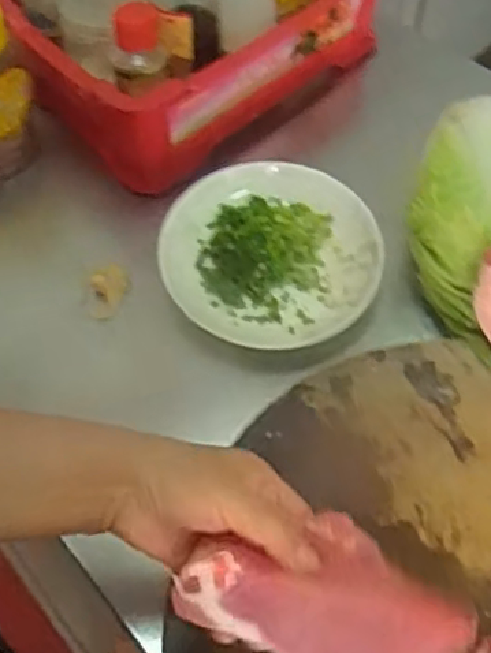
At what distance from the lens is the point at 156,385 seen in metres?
0.638

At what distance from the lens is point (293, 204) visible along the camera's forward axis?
674 mm

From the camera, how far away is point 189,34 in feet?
2.042

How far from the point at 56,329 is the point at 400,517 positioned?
0.996ft

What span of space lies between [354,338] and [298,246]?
89mm

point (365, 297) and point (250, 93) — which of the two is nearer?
point (365, 297)

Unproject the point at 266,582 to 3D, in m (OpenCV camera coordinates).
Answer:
(0.009, 0.120, 0.416)

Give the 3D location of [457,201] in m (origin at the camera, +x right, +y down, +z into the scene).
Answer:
(0.166, -0.100, 0.605)

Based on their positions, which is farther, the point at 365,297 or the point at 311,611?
the point at 365,297

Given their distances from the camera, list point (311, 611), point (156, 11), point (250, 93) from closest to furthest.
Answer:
1. point (311, 611)
2. point (156, 11)
3. point (250, 93)

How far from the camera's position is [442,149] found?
2.100 ft

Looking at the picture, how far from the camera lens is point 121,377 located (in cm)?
64.2

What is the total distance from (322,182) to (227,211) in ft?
0.288

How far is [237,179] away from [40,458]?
342 mm

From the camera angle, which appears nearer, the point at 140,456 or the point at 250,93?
the point at 140,456

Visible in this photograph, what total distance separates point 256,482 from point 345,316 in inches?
8.12

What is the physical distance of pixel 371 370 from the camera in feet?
1.901

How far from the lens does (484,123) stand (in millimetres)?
647

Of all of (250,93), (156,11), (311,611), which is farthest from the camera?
(250,93)

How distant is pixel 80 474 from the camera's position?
0.419m

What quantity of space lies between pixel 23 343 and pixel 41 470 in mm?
258

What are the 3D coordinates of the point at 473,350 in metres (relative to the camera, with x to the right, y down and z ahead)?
(0.164, 0.013, 0.581)

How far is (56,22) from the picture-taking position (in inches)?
25.67
